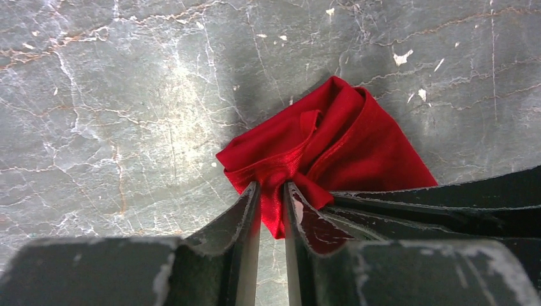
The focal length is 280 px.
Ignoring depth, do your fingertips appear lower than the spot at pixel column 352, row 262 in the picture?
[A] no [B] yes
[A]
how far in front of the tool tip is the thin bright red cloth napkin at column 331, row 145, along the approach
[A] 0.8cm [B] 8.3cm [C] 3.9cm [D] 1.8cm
[D]
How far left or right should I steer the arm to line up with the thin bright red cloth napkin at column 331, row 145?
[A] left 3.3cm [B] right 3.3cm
[B]
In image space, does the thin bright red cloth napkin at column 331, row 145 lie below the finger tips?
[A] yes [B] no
[B]
